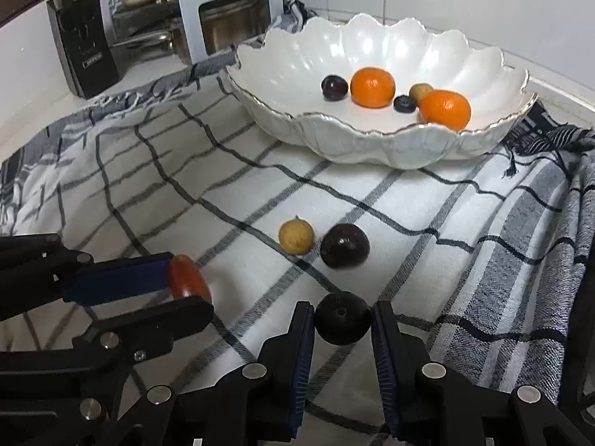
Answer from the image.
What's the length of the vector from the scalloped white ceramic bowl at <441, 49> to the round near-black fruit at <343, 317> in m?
0.351
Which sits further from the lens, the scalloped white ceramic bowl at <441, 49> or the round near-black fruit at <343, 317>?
scalloped white ceramic bowl
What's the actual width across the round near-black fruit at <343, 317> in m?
0.021
